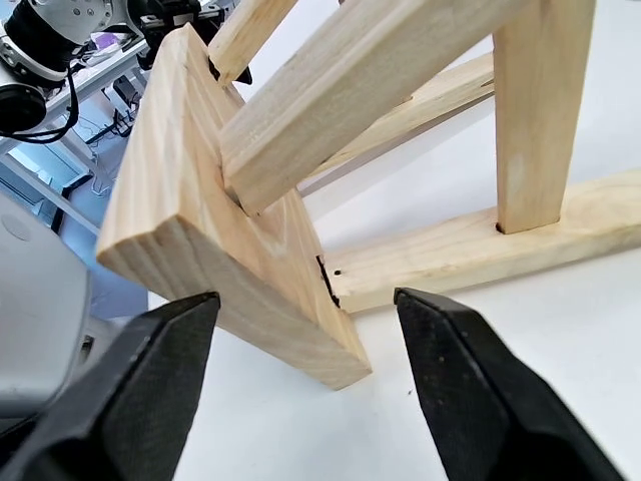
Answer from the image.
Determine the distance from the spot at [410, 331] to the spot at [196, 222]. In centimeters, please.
Somewhere around 6.8 cm.

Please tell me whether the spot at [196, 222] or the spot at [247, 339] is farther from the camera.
That would be the spot at [247, 339].

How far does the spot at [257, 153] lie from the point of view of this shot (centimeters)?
Around 9.4 cm.

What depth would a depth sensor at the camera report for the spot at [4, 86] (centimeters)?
It's about 28.8 cm away.

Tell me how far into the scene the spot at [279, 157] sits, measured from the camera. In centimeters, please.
That's 9.5 cm.

